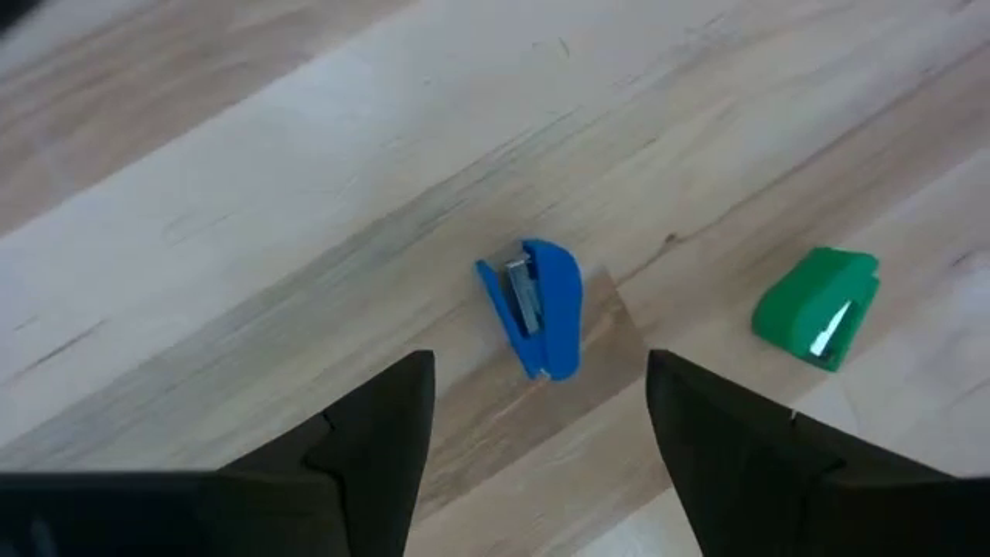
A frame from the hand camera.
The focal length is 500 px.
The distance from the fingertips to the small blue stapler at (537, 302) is 3.2cm.
